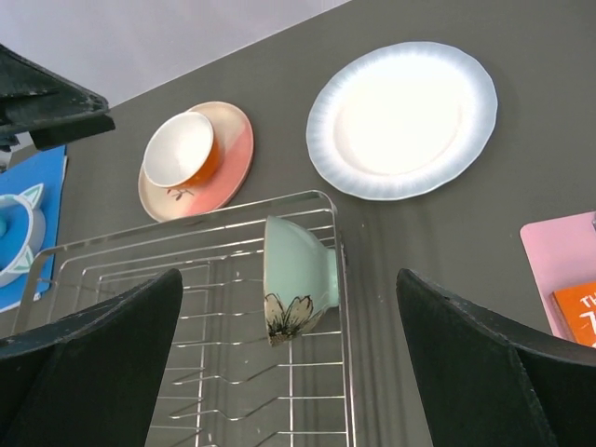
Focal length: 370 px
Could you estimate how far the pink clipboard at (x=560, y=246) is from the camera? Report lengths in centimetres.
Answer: 33.4 centimetres
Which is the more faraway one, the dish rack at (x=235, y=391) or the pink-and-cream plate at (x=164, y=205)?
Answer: The pink-and-cream plate
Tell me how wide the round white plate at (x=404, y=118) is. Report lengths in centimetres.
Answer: 20.7 centimetres
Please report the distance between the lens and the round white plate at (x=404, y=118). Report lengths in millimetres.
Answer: 427 millimetres
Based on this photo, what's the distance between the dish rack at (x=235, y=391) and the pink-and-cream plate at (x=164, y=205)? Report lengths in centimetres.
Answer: 29.1 centimetres
